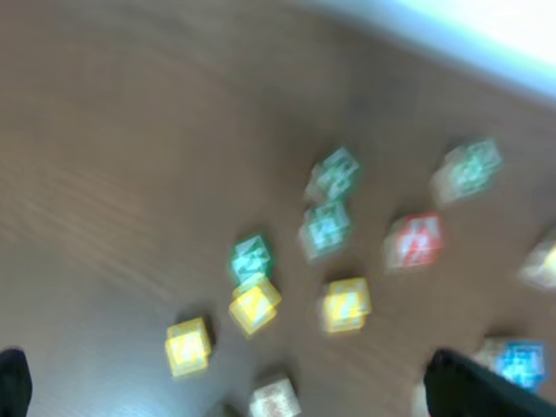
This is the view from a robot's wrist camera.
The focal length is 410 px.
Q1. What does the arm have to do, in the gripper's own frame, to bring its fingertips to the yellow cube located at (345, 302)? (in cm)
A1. Right: 9.9cm / down: 12.9cm / forward: 20.2cm

